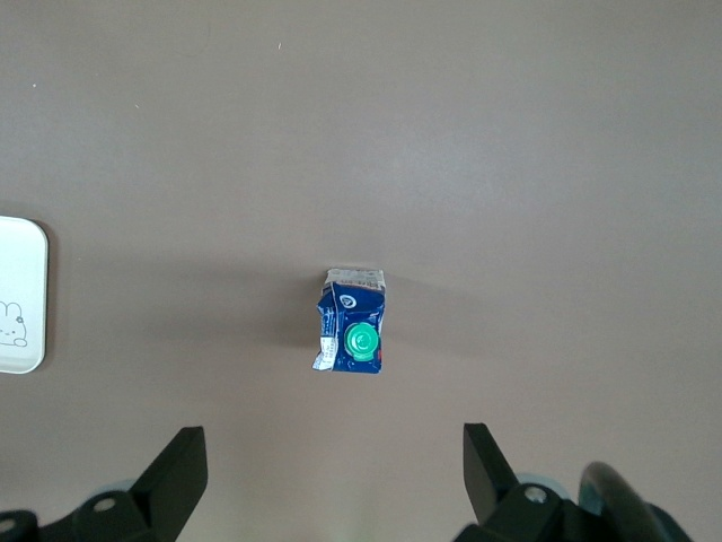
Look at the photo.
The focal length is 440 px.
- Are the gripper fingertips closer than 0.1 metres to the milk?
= Nope.
